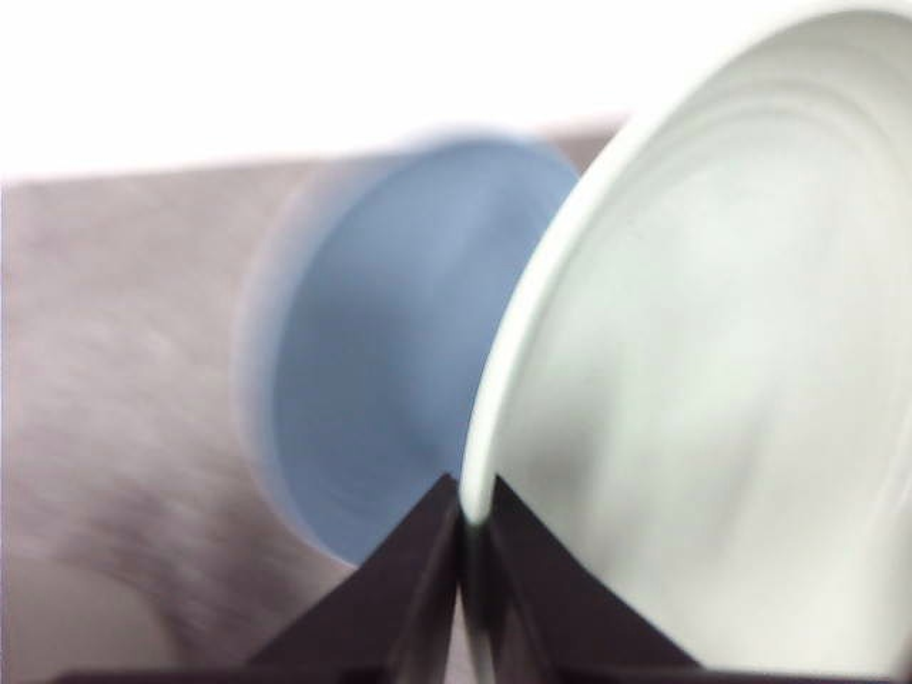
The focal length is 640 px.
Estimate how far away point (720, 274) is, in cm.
15.4
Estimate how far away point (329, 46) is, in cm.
49.6
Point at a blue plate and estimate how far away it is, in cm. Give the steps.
Location: (378, 317)
Edge pixels: (297, 530), (452, 143)
Span in the image = √((452 - 297)² + (530 - 143)²) = 417 px
Actual span ≈ 17.1 cm
Depth = focal length × actual span / span in the image = 640 × 17.1 / 417 = 26.2 cm
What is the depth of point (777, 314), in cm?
16.5
